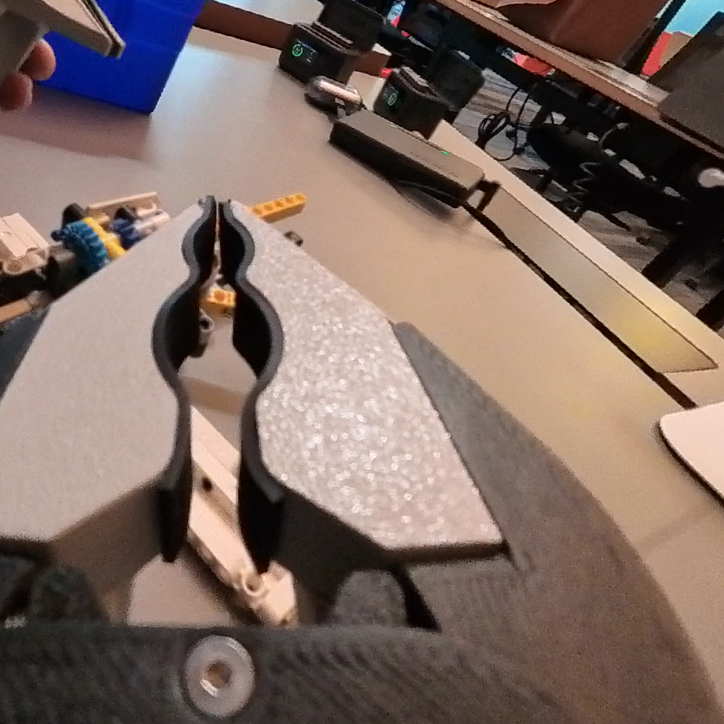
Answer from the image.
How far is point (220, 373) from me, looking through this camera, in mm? Point (220, 373) is at a depth of 255 millimeters.
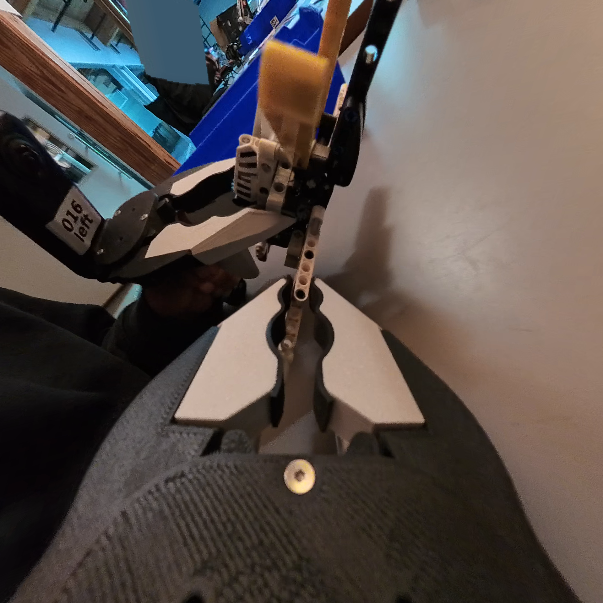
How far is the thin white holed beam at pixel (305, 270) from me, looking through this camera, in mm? The thin white holed beam at pixel (305, 270) is at a depth of 137 millimeters.
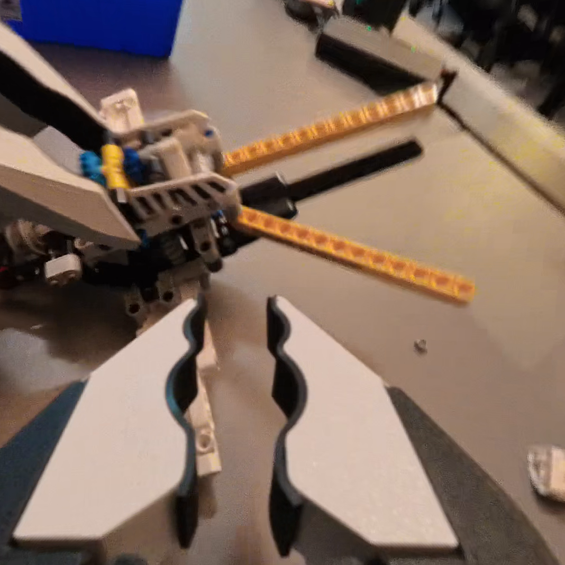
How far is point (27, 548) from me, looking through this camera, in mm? Point (27, 548) is at a depth of 54 millimeters.
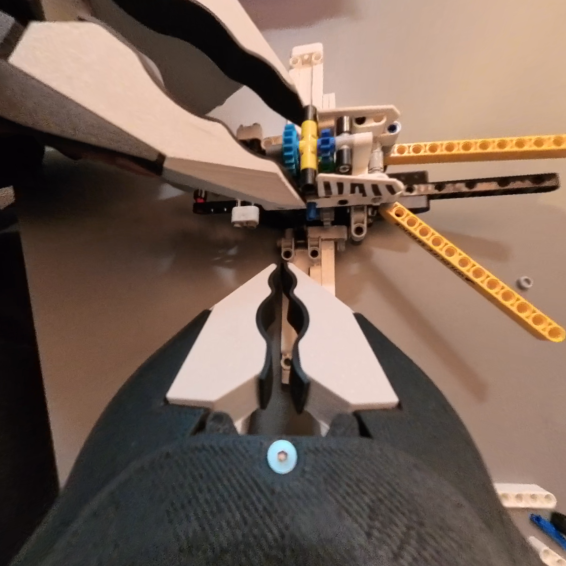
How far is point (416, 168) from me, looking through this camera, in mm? Point (416, 168) is at a depth of 179 millimeters.
